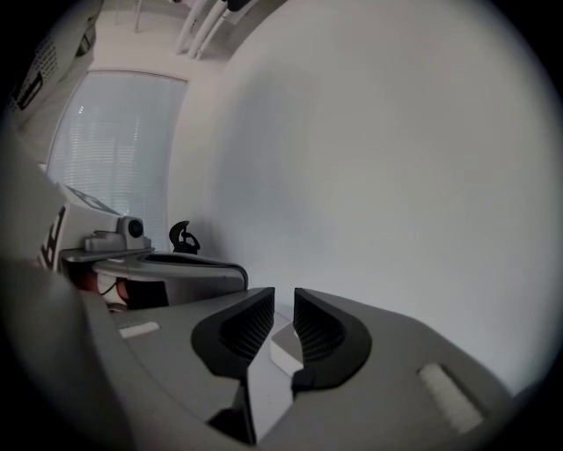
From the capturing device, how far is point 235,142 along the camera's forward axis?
584 millimetres

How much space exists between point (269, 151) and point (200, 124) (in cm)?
109.9

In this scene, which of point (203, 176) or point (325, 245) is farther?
point (203, 176)

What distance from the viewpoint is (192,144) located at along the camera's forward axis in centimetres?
92.1

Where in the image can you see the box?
[282,349]

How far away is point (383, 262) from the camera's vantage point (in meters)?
0.21

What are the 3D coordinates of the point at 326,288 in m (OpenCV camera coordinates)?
(0.110, 0.159, 0.303)

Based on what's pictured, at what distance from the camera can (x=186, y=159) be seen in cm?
91.0

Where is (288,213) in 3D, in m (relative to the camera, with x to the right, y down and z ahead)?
(0.016, -0.031, 0.377)

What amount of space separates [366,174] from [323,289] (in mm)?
280

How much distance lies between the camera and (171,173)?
2.787 feet

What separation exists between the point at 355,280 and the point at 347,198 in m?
0.17

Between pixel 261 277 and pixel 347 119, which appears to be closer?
pixel 347 119

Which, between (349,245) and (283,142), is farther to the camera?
(283,142)

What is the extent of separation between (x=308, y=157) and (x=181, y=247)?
32.38 inches

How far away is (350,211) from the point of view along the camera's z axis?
25.5 cm

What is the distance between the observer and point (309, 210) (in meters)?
0.33

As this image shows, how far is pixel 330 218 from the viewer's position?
0.29m
